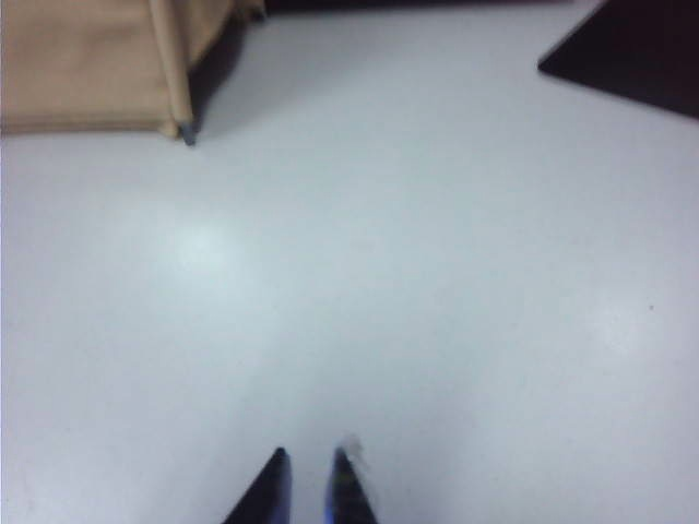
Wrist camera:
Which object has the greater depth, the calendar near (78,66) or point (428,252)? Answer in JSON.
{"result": "calendar near (78,66)"}

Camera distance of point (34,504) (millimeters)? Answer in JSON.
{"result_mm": 161}

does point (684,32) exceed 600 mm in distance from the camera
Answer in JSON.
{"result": false}

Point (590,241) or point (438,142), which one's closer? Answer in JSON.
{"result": "point (590,241)"}

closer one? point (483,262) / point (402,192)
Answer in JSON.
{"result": "point (483,262)"}

